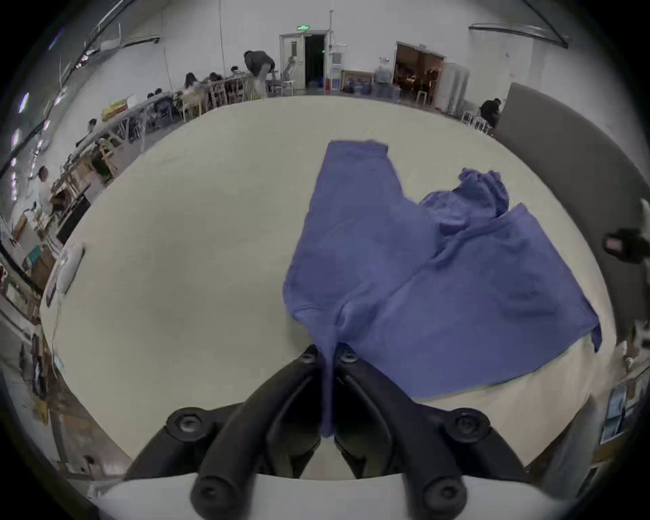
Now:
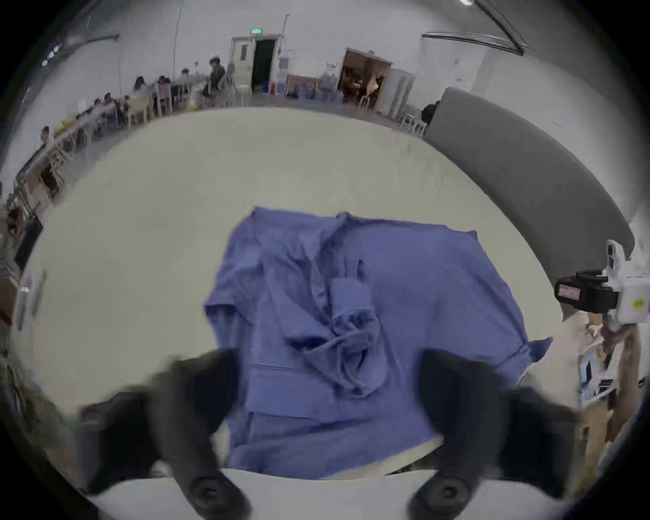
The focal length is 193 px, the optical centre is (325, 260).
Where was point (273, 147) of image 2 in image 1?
[355, 130]
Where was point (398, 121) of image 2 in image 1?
[458, 118]
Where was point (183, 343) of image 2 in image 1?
[264, 358]
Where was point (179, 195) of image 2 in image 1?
[254, 170]
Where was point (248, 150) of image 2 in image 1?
[328, 131]
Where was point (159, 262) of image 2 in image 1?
[230, 243]
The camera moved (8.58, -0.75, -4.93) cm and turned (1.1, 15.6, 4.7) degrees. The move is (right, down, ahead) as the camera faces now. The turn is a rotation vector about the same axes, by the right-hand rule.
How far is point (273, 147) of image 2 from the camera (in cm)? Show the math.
Same point in image 1: (355, 130)
Lens distortion: too large to triangulate
Depth ≈ 50.4 cm
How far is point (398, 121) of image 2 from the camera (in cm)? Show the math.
Same point in image 1: (458, 118)
Lens distortion: too large to triangulate
Depth ≈ 497.8 cm
